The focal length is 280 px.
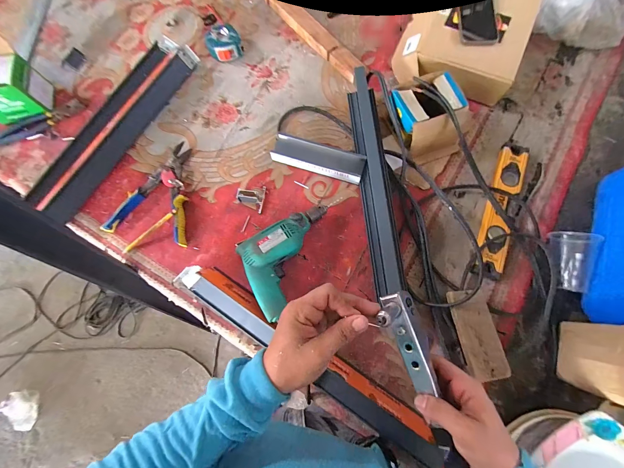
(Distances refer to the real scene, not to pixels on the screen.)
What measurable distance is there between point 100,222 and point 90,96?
1.086ft

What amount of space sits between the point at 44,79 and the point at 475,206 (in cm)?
101.9

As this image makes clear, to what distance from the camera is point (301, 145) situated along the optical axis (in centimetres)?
57.9

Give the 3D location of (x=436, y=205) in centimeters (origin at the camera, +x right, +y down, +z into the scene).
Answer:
(25.9, -5.9, 58.4)

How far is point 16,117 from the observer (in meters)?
0.623

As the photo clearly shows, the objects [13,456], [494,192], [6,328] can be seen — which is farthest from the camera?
[6,328]

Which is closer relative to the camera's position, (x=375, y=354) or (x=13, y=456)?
(x=375, y=354)

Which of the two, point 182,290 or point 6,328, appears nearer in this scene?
point 182,290

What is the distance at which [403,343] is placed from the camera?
325mm

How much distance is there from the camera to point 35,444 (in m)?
1.166

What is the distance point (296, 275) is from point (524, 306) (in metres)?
0.427

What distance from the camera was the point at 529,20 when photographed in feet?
1.978

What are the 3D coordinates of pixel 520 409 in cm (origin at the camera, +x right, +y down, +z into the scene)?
(35.0, 29.4, 47.0)

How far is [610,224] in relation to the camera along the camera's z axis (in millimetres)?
500

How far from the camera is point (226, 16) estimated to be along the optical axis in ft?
2.396

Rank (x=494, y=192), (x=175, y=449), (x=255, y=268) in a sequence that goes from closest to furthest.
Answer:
(x=175, y=449), (x=255, y=268), (x=494, y=192)

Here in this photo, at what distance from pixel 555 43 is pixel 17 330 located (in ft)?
7.475

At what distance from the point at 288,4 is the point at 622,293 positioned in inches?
35.43

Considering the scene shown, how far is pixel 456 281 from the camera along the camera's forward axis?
1.745 feet

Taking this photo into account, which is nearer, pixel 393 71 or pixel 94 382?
pixel 393 71

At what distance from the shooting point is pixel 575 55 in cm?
67.9

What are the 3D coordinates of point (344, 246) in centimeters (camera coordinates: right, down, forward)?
(6.5, 2.5, 56.3)

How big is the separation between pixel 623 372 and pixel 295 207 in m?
0.549
